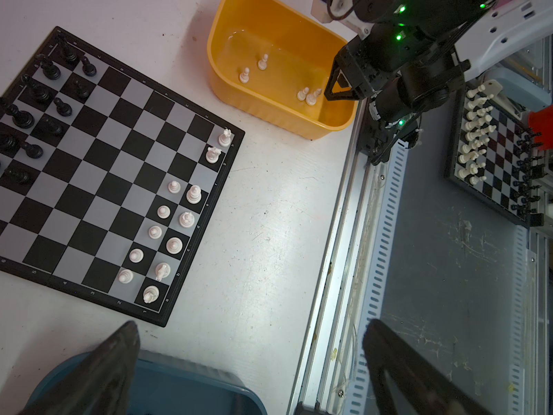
hmm, the black-and-grey checked chessboard seen at column 58, row 229... left of my hand or right?
Answer:
Left
How much distance separates the camera from the black-and-grey checked chessboard seen at column 58, row 229 in inches?
Answer:
10.9 inches
